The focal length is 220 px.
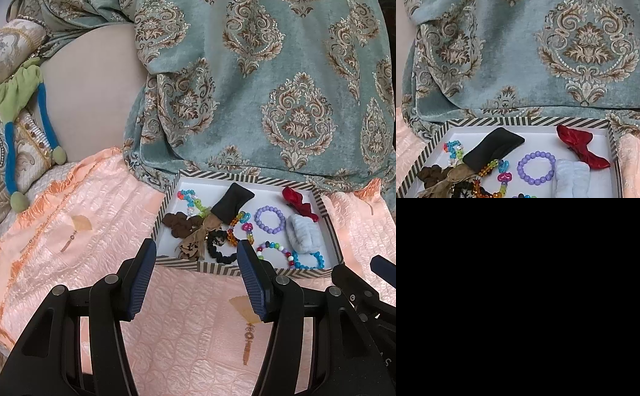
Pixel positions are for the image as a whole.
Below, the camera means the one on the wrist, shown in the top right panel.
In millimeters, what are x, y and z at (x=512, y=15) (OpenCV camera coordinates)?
(-14, -189, 462)

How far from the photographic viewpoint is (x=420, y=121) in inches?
20.15

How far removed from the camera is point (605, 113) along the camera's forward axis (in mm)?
425

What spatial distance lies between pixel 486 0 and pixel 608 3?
24.6 cm

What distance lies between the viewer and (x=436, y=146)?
0.404 metres

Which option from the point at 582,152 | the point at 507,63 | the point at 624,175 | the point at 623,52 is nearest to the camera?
the point at 624,175

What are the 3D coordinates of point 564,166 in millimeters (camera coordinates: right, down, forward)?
(63, 89, 276)

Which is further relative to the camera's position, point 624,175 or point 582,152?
point 582,152

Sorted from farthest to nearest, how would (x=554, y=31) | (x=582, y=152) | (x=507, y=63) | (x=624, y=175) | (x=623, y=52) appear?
(x=507, y=63) → (x=554, y=31) → (x=623, y=52) → (x=582, y=152) → (x=624, y=175)

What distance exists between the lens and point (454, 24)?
1.600ft

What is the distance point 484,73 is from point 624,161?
0.347 m

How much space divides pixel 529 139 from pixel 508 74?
0.525 feet

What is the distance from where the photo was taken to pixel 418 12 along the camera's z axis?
0.465 m

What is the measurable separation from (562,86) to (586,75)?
0.055m

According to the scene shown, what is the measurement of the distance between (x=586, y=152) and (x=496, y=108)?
0.806 feet

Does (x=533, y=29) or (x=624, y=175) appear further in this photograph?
(x=533, y=29)

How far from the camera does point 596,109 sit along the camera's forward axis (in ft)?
1.452

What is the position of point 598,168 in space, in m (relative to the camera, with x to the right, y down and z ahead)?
(0.121, 0.100, 0.299)

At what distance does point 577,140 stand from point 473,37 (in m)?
0.312

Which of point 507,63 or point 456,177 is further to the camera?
point 507,63

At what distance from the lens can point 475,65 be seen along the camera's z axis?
1.607ft

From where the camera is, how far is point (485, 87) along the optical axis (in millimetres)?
511

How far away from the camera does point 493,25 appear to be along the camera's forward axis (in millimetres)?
452
